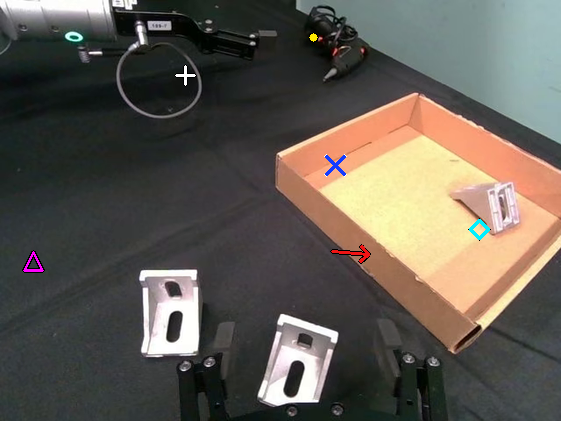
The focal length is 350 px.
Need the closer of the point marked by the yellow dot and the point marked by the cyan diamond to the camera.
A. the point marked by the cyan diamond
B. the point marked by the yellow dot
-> A
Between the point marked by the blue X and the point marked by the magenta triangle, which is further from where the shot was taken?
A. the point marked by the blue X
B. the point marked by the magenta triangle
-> A
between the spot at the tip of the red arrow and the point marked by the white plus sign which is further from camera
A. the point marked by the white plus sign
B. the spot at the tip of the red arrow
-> A
